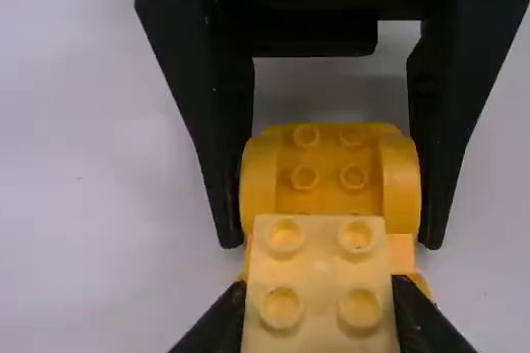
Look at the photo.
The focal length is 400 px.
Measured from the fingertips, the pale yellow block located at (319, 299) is 1.1 centimetres away.
